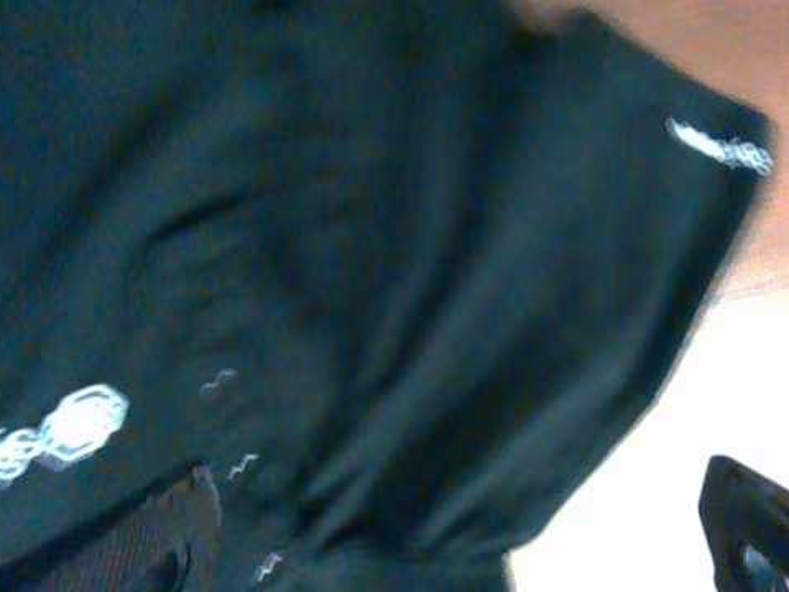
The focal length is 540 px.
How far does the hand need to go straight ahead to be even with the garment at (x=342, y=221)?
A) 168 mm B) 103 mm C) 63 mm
A

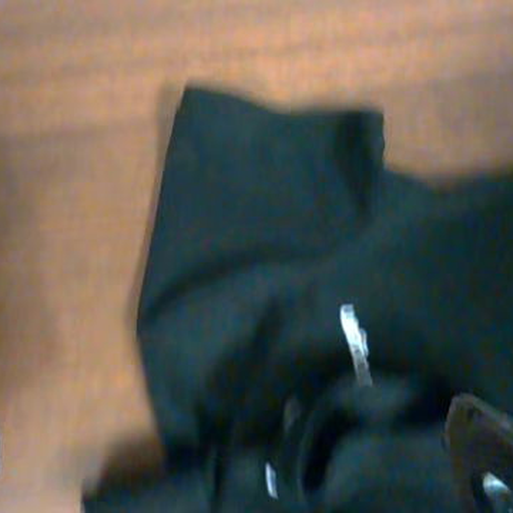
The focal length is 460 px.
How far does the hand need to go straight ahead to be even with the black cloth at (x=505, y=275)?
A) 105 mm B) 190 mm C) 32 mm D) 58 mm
B

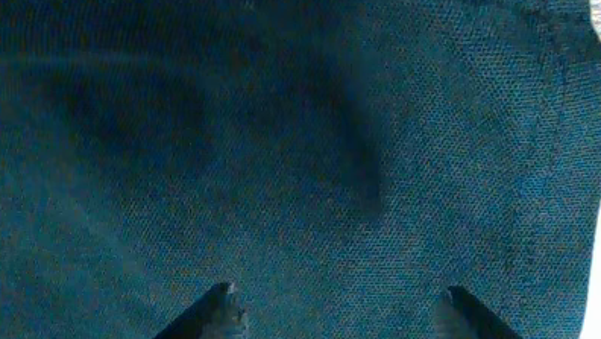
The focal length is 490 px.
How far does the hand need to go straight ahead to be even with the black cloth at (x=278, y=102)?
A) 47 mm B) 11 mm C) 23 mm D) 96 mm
A

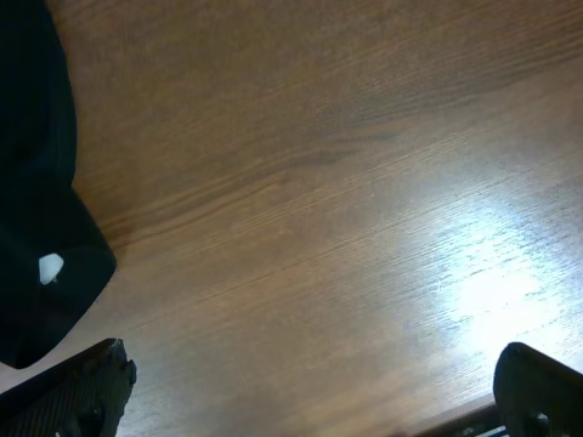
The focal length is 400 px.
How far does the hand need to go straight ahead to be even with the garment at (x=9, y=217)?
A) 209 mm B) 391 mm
A

